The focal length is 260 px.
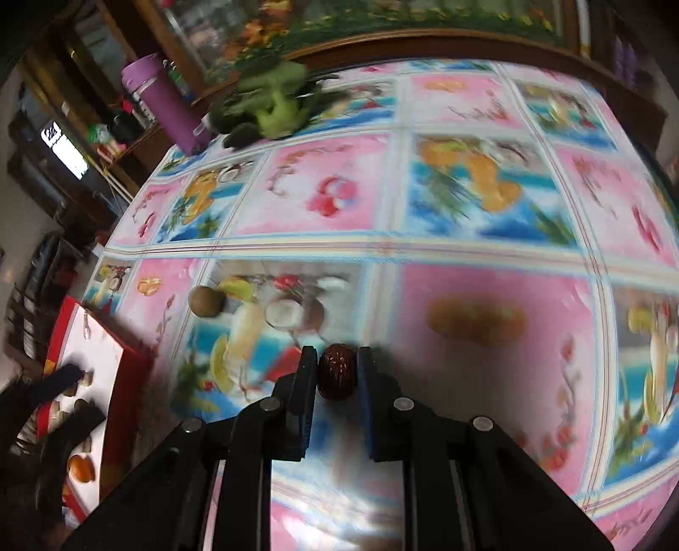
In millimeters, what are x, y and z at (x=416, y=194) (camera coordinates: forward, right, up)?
(167, 56, 64)

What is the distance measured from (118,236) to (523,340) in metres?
0.495

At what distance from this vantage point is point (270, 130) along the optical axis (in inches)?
9.78

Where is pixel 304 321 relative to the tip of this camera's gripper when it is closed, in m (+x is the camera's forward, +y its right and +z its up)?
(0.019, -0.020, 0.017)

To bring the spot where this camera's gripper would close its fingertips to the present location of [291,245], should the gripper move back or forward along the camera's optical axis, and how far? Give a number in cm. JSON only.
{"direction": "forward", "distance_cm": 4.9}

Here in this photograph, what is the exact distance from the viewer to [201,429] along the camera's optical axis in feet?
0.203

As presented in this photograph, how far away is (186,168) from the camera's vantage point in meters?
0.335

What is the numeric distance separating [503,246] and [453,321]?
0.059 m

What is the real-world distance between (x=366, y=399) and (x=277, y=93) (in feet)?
0.965

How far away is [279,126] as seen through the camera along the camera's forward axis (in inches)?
9.65

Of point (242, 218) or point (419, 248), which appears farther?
point (242, 218)

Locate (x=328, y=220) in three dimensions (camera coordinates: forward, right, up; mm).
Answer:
(179, -5, 47)

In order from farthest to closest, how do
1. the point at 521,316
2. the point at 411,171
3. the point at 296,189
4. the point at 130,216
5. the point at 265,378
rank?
the point at 130,216 > the point at 296,189 > the point at 411,171 > the point at 265,378 > the point at 521,316

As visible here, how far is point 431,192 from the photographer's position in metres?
0.165

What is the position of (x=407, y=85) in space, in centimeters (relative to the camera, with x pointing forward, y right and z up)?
(25.0, 8.9, 25.6)

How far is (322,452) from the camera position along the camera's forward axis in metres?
0.111

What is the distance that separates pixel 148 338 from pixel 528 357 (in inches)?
10.86

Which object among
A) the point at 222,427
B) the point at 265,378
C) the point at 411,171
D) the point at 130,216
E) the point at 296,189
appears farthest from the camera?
the point at 130,216

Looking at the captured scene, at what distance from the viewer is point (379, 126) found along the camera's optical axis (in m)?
0.224

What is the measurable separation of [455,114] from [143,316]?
1.222 feet

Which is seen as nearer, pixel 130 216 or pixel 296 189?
pixel 296 189

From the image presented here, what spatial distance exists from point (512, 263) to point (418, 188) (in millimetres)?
84

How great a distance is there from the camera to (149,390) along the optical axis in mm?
160

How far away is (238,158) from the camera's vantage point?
278mm

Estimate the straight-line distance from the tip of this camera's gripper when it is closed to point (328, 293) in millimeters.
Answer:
40

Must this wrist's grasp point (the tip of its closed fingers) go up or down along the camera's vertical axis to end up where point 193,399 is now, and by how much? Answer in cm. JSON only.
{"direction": "down", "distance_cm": 3.9}
